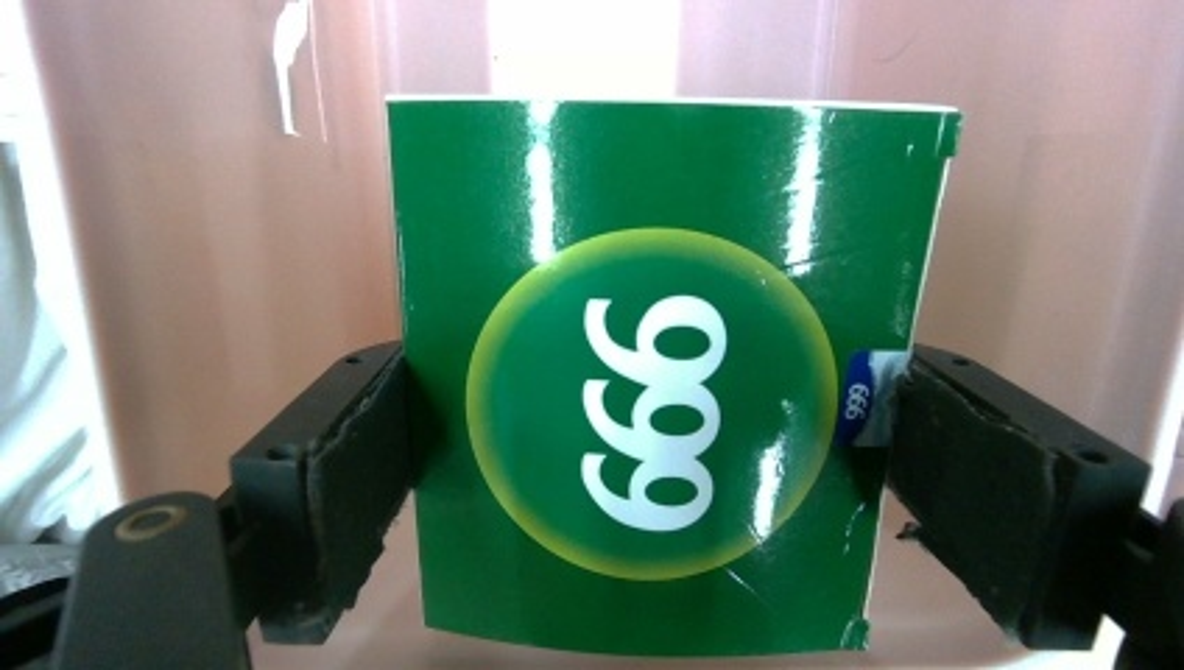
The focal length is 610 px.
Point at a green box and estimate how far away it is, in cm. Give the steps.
Position in the image: (663, 252)
Edges: (410, 374), (888, 381)
Apparent span = sqrt((888 - 410)^2 + (381 - 374)^2) = 478 px
Physical span: about 6.8 cm
Depth = focal length * physical span / apparent span = 610 * 6.8 / 478 = 8.7 cm
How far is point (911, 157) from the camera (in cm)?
7.7
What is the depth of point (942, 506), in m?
0.08
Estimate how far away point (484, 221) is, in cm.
8.1
